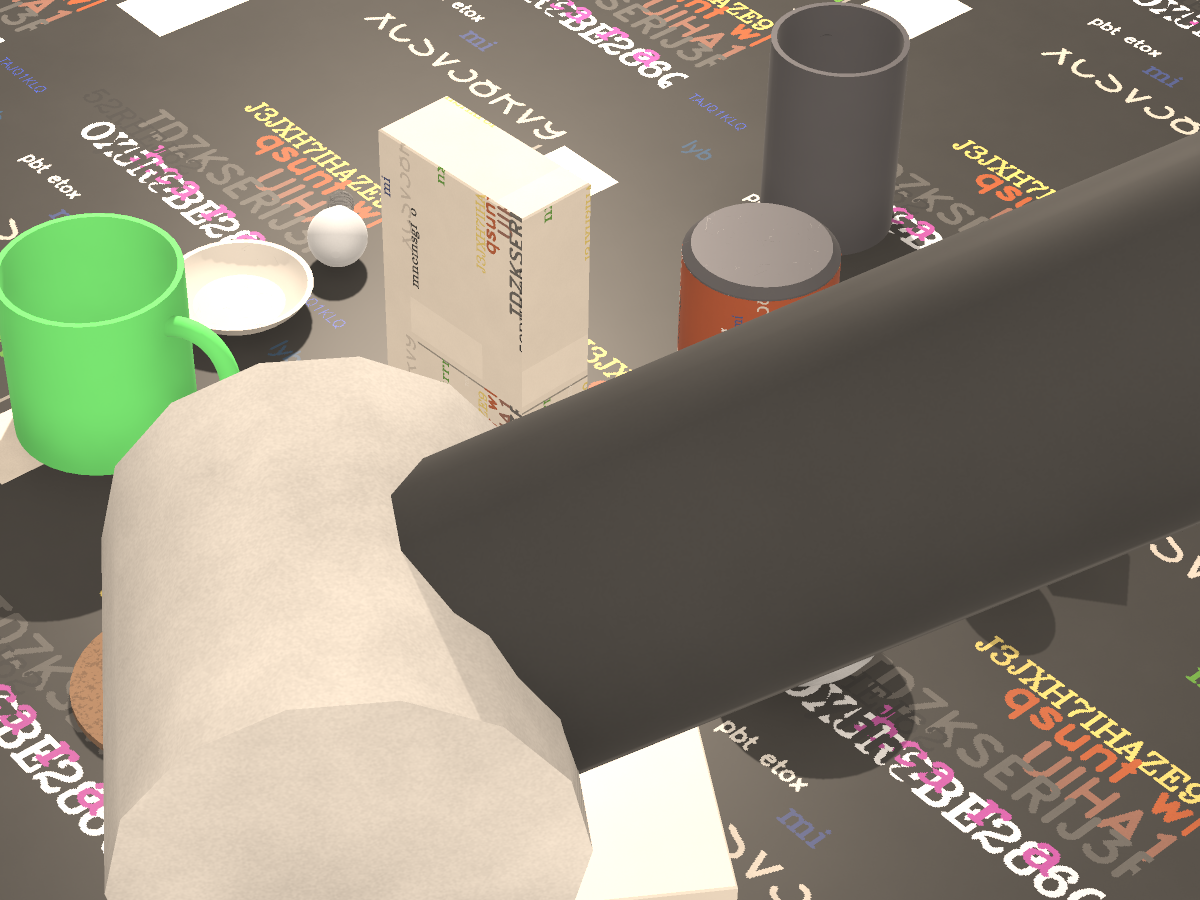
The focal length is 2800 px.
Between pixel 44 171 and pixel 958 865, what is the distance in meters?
0.663

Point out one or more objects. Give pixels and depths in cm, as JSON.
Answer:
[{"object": "mug", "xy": [836, 118], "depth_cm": 142.0}, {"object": "bowl", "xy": [245, 285], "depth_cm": 144.1}]

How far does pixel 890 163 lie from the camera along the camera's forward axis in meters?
1.456

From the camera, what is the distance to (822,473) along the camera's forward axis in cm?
54.0

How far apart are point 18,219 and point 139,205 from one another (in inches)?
2.52

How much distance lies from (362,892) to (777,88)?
927 millimetres

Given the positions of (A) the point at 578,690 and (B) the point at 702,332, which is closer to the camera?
(A) the point at 578,690

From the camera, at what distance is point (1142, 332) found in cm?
53.2

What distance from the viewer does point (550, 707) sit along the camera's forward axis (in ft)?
1.818

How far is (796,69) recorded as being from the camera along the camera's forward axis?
141.1cm

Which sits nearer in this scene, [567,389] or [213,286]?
[567,389]

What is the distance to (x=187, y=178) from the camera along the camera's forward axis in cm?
152.0

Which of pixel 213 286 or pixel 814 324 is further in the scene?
pixel 213 286

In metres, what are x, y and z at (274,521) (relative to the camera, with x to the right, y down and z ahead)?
(-0.065, 0.014, 0.559)

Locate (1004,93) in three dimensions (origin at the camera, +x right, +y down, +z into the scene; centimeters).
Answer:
(23.0, -20.3, 159.7)

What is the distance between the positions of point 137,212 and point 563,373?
13.26 inches

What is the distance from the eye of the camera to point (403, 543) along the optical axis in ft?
1.829

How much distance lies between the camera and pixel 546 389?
126.4cm
